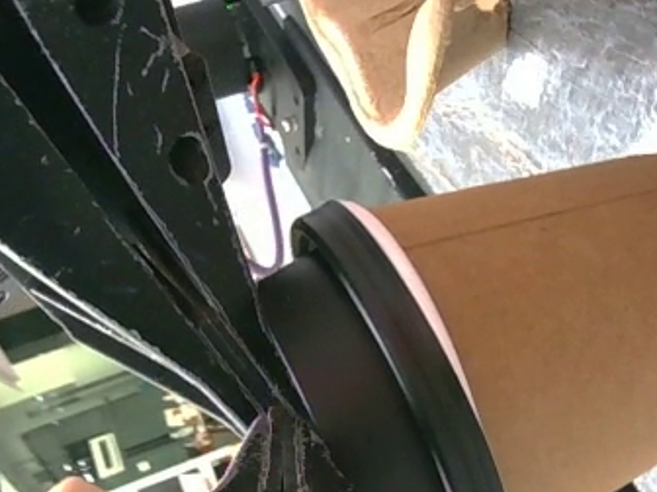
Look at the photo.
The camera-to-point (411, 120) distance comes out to 22.7 cm.
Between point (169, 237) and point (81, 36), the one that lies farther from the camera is point (169, 237).
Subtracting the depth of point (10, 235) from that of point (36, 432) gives 439.1 cm.
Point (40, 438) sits 450.8 cm from the camera.
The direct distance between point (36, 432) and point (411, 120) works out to 480.4 cm.
